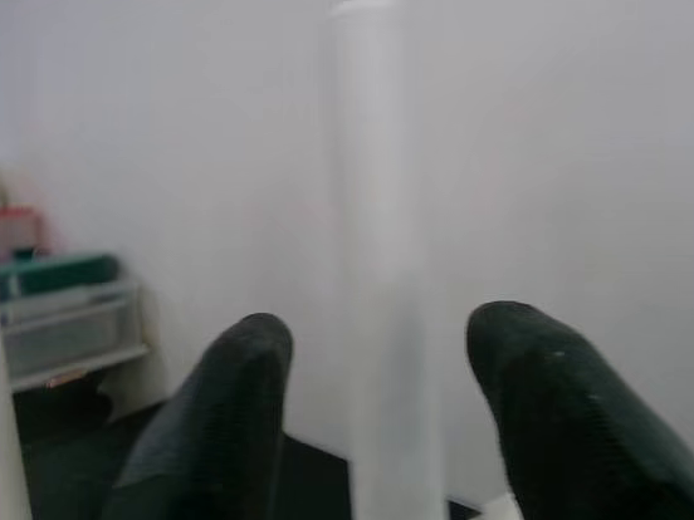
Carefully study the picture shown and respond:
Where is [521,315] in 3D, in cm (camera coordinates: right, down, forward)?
(3.0, 1.0, 8.8)

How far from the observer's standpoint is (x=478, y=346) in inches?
3.55

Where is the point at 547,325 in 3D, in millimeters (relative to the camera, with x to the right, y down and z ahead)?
(32, 11, 82)

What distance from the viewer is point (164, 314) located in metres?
0.99

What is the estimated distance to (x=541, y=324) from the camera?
0.08 metres

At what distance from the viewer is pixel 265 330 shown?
0.09 m

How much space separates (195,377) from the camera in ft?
0.25

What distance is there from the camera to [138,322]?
1.04 metres

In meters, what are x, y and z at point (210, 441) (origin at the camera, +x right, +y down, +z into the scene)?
(-0.016, 0.022, 0.063)

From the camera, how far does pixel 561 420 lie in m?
0.07

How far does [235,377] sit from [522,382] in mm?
41

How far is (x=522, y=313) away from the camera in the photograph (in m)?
0.09

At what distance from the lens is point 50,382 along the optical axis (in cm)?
94.3

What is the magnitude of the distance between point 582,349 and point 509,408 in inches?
0.55
